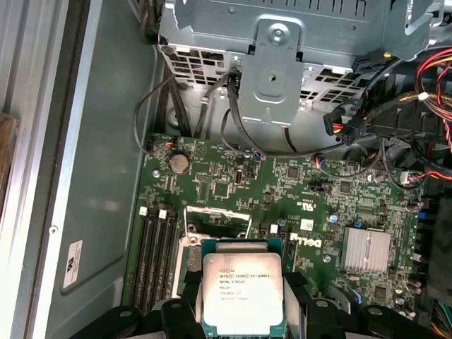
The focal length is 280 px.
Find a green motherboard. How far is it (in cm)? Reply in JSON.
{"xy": [196, 179], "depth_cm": 30.3}
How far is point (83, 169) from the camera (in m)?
0.188
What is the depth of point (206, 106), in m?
0.321
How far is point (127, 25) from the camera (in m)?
0.220
